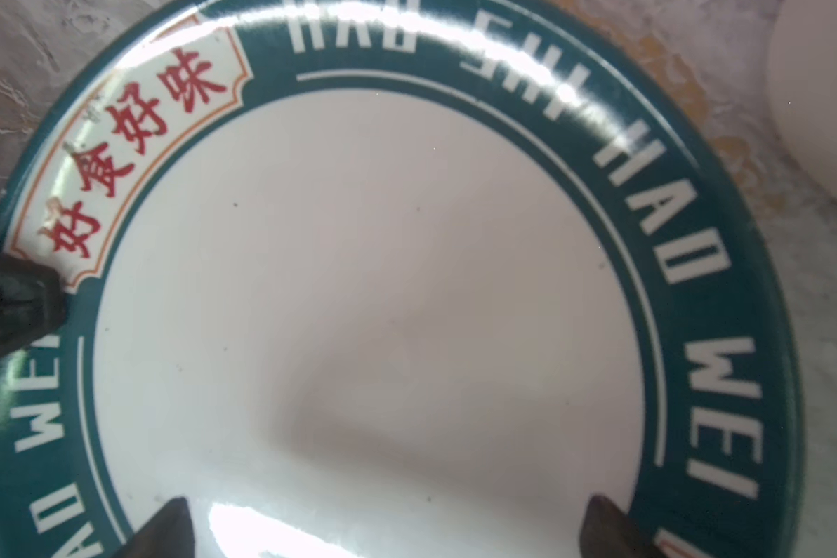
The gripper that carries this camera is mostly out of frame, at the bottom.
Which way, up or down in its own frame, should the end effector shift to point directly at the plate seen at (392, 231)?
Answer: up
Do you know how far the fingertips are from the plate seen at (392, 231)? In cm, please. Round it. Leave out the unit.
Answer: 6
